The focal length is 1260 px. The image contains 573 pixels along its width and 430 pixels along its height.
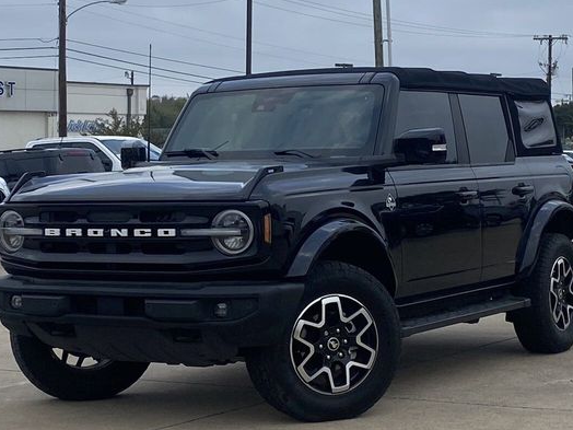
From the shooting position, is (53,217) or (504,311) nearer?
(53,217)

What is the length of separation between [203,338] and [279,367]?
419 millimetres

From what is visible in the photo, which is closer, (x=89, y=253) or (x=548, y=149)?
(x=89, y=253)

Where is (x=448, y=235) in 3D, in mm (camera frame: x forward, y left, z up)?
(7841, -1013, -130)

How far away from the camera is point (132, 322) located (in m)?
6.37

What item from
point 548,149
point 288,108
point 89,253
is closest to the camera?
point 89,253

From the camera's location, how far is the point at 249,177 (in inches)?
261

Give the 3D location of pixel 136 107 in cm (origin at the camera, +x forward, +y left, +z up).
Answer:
(7245, 868, 618)

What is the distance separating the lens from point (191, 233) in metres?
6.37

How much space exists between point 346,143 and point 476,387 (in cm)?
171

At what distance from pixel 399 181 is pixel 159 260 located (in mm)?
1757

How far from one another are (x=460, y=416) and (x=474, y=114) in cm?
264

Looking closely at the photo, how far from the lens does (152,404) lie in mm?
7522

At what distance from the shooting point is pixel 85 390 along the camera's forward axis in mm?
7655

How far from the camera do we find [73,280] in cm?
673

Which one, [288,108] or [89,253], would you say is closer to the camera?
[89,253]

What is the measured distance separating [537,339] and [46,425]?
12.0 ft

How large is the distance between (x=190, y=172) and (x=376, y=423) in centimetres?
178

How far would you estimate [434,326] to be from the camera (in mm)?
7588

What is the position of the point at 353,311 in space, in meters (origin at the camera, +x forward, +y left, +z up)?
(6.81, -0.36, -0.52)

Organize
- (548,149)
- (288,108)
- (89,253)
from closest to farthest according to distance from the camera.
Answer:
(89,253), (288,108), (548,149)

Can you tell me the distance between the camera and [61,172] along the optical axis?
20.2 meters

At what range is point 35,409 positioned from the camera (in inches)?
292
